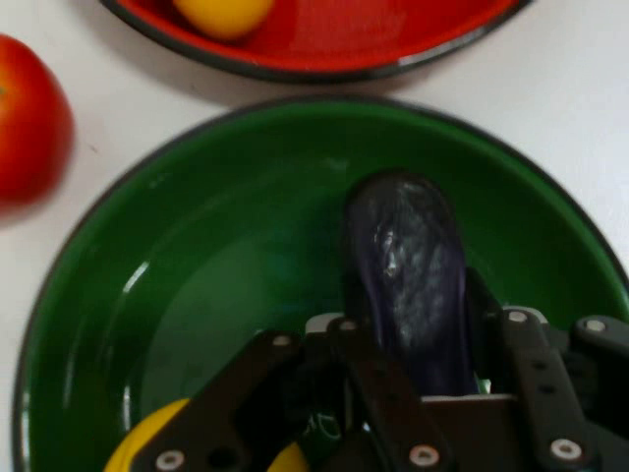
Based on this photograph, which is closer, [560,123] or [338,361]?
[338,361]

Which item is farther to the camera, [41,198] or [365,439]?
[41,198]

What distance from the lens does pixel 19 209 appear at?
0.23 m

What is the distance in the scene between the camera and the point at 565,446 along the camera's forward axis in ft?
0.31

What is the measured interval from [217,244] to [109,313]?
0.05 metres

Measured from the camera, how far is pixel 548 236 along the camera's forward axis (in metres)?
0.22

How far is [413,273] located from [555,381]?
0.230 feet

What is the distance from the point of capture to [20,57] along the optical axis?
8.34 inches

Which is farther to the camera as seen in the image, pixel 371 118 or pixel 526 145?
pixel 526 145

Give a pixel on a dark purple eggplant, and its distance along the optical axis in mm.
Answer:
(408, 274), 180 mm

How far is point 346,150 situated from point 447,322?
8.7 centimetres

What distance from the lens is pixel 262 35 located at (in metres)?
0.25

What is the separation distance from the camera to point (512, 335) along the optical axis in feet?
0.46

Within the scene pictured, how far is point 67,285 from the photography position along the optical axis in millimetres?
213

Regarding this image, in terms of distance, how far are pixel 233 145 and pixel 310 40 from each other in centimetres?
6.6

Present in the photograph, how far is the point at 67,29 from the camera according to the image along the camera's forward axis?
26.5 centimetres

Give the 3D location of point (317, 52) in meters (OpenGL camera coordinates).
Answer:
(0.001, 0.078, -0.254)

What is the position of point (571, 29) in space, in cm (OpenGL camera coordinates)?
(11.0, 8.8, -25.7)
